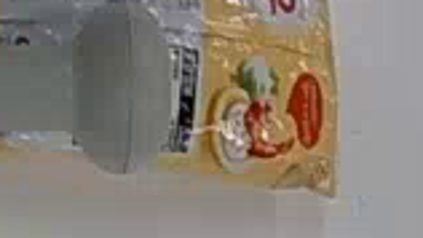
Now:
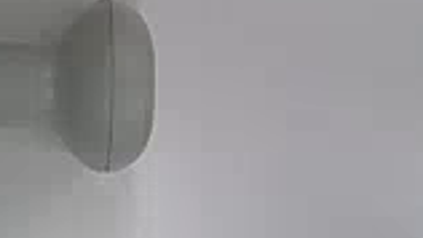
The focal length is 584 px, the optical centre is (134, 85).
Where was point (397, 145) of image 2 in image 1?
out of view
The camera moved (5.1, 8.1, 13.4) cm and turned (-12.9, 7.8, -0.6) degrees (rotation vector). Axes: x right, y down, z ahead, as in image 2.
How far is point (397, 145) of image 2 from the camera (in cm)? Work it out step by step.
Match in image 1: out of view, so can't triangulate
Estimated depth ≈ 41.2 cm
